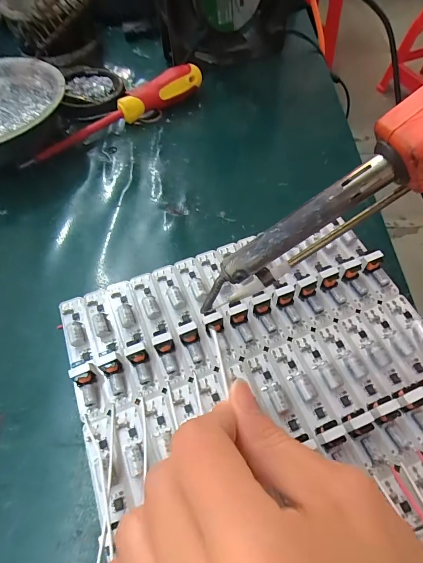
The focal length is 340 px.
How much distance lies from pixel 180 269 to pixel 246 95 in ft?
0.76

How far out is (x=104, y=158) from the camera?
0.942ft

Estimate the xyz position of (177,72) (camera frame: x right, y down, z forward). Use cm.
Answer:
(-3.1, -18.8, 30.6)

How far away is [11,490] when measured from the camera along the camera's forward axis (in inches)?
6.42

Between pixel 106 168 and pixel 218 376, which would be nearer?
pixel 218 376

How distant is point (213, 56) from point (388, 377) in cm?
35.5

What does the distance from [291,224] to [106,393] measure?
0.13 m

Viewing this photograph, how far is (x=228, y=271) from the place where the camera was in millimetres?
156

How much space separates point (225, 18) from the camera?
32.5cm

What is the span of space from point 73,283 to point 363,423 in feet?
0.60

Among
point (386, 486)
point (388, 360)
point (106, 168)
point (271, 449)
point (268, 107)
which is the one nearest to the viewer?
point (271, 449)

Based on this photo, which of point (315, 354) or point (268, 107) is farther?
point (268, 107)

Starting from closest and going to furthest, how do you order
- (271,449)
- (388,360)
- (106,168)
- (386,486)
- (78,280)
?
(271,449) < (386,486) < (388,360) < (78,280) < (106,168)

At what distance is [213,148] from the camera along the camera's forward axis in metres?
0.30

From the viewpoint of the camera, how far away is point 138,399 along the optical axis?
18.2 cm

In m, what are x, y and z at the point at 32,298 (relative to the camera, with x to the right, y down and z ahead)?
(-0.113, 0.011, 0.217)

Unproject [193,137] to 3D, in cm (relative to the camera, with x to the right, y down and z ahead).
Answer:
(-1.6, -12.7, 30.1)

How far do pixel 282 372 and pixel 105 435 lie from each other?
0.10 m

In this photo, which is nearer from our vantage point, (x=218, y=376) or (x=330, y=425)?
(x=330, y=425)

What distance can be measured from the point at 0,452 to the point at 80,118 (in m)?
0.28

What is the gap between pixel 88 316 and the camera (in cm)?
20.7

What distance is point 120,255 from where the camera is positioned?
9.17 inches

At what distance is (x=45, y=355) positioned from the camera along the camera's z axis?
0.20 meters
